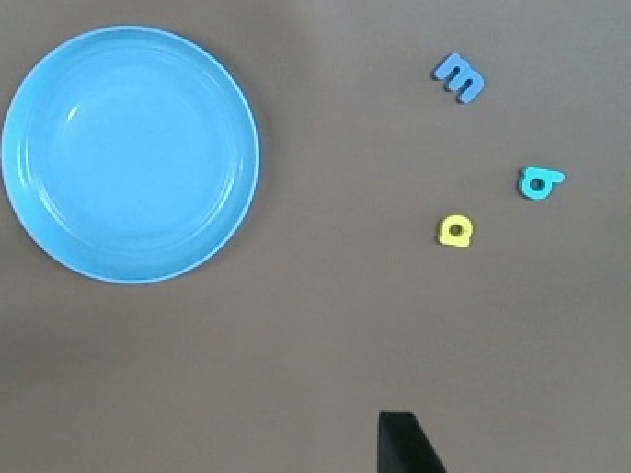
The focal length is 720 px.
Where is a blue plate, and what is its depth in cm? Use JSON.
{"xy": [129, 137], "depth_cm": 56.4}
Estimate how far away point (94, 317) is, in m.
0.584
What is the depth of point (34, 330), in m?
0.586
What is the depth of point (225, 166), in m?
0.561
